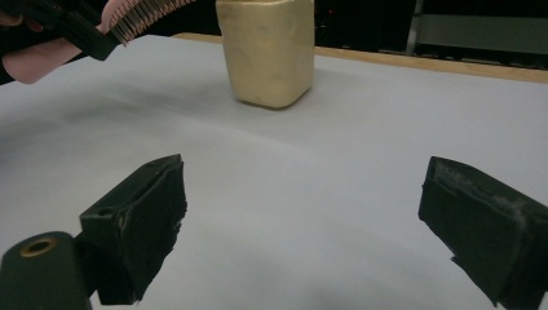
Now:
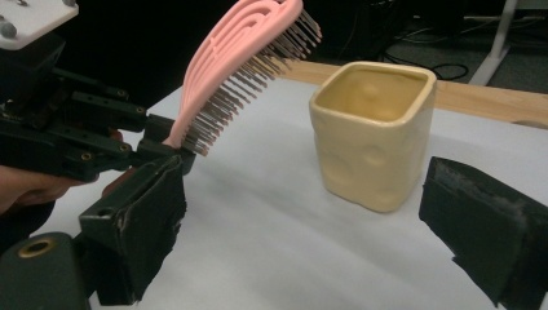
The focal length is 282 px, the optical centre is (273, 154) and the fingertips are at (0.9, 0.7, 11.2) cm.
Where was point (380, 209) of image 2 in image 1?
[276, 105]
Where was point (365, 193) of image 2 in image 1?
[262, 86]
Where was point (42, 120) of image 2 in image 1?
out of view
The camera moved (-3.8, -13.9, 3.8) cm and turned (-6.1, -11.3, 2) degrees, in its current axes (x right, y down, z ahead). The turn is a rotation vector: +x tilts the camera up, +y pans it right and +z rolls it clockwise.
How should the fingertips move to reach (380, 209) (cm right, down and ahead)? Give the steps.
Same point in image 1: (276, 105)
Lens distortion: small
Without the rotation = (276, 105) rotated by (6.1, 11.3, -2) degrees = (331, 71)
Shift in y = 71 - 209 = -138 px
Pixels from centre = 71 - 154 = -83 px
Depth = (focal length * move down - pixels from centre * move ahead) / shift = (282 * (-13.9) - (-83) * 3.8) / (-138) = (-3919.8 - (-315.4)) / (-138) = -3604.4 / (-138) = 26.1 cm
Right of the camera = (x - centre x) * depth / focal length = (380 - 273) * 26.1 / 282 = 9.9 cm
Down from the camera = (y - centre y) * depth / focal length = (209 - 154) * 26.1 / 282 = 5.1 cm
Offset = (right, down, depth) - fingertips = (9.9, 5.1, 26.1) - (0.9, 0.7, 11.2) = (9.0, 4.4, 14.9) cm
If I closed now, would that point be between the fingertips? no
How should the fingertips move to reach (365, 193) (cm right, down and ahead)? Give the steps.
Same point in image 1: (262, 86)
Lens distortion: small
Without the rotation = (262, 86) rotated by (6.1, 11.3, -2) degrees = (316, 52)
Shift in y = 52 - 193 = -141 px
Pixels from centre = 52 - 154 = -102 px
Depth = (focal length * move down - pixels from centre * move ahead) / shift = (282 * (-13.9) - (-102) * 3.8) / (-141) = (-3919.8 - (-387.6)) / (-141) = -3532.2 / (-141) = 25.1 cm
Right of the camera = (x - centre x) * depth / focal length = (365 - 273) * 25.1 / 282 = 8.2 cm
Down from the camera = (y - centre y) * depth / focal length = (193 - 154) * 25.1 / 282 = 3.5 cm
Offset = (right, down, depth) - fingertips = (8.2, 3.5, 25.1) - (0.9, 0.7, 11.2) = (7.3, 2.8, 13.9) cm
If I closed now, would that point be between the fingertips? no
